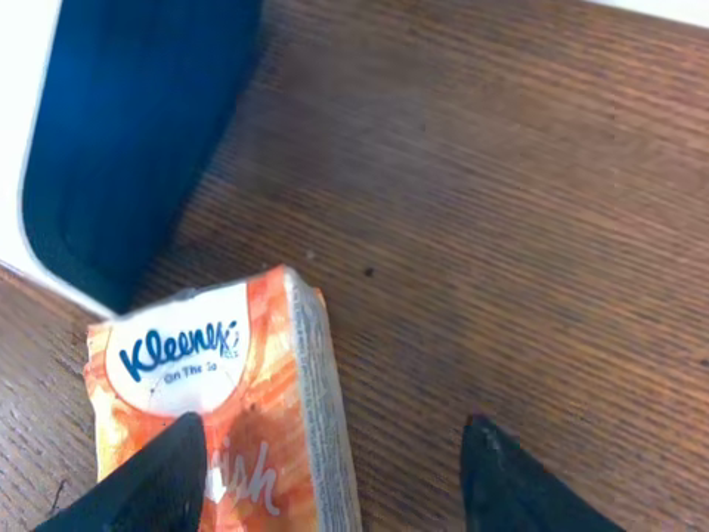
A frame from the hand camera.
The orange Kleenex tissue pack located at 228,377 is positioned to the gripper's left.
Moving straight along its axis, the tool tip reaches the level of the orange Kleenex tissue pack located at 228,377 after 0.7 cm.
